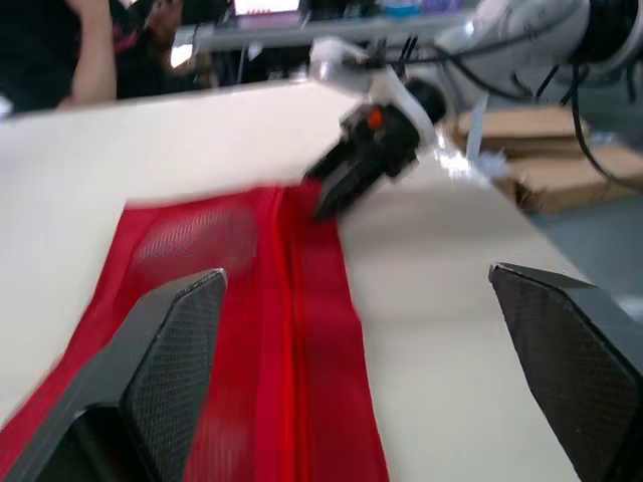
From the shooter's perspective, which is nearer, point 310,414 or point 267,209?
point 310,414

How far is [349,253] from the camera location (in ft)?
0.924

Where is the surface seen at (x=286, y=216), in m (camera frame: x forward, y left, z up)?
(0.292, 0.026, 0.019)

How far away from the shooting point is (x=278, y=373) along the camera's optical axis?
194 mm

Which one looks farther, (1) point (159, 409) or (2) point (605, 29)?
(2) point (605, 29)

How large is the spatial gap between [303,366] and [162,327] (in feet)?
0.478

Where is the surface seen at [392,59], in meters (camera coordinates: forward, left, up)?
(0.291, -0.051, 0.134)

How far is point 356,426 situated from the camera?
18.1 cm

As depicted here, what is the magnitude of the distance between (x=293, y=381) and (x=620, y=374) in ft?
0.507

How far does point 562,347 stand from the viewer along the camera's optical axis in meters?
0.073

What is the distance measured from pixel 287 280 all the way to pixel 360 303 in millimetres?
47

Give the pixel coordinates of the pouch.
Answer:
(251, 300)

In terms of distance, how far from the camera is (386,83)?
0.287 m

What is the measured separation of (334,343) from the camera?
0.704 feet

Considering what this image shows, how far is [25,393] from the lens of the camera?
20.7 cm

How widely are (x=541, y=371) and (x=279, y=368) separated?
138 millimetres

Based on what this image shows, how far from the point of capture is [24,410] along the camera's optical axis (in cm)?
19.6

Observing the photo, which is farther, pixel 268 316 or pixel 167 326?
pixel 268 316
